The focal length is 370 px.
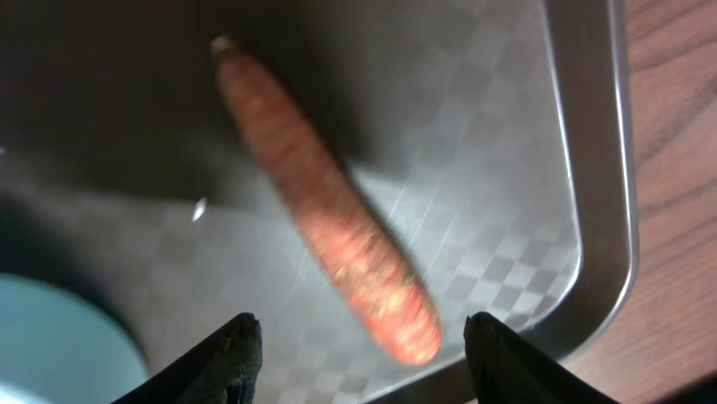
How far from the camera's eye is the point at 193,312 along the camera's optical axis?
0.451 ft

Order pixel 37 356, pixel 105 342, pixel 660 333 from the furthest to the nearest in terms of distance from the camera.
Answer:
1. pixel 660 333
2. pixel 105 342
3. pixel 37 356

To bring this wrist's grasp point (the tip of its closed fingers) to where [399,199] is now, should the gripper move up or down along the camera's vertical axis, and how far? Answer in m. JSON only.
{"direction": "up", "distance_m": 0.035}

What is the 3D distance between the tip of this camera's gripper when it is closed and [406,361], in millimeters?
50

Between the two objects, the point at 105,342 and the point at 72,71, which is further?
the point at 105,342

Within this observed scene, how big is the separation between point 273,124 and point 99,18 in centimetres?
5.4

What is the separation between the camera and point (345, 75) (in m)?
0.113

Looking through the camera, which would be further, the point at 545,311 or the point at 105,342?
the point at 545,311

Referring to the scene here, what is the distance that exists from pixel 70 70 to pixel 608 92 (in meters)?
0.165

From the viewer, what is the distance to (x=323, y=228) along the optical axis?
0.361 feet

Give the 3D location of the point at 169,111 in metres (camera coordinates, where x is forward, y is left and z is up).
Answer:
(0.108, 0.057, 0.027)

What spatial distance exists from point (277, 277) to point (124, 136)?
0.069 metres

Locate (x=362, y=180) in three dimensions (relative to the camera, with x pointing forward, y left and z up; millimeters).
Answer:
(127, 0, 8)

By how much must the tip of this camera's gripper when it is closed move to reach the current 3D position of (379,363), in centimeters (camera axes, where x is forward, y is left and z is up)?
(6.9, -0.9, -3.9)

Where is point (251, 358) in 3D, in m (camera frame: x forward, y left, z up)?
(0.088, 0.027, -0.038)

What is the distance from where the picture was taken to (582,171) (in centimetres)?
13.8

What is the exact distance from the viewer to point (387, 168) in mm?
127

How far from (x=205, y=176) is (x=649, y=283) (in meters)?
0.208

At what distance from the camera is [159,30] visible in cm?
10.0

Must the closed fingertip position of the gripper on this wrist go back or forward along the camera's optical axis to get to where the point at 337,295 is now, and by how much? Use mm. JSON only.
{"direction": "forward", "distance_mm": 51}

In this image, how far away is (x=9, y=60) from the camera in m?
0.096

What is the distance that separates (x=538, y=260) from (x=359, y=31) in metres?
0.118

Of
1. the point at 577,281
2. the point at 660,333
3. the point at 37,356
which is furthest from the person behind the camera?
the point at 660,333

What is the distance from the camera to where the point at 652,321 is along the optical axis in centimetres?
19.0

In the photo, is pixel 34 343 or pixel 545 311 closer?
pixel 34 343

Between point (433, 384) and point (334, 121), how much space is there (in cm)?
13.0

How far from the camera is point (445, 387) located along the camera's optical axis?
16.9cm
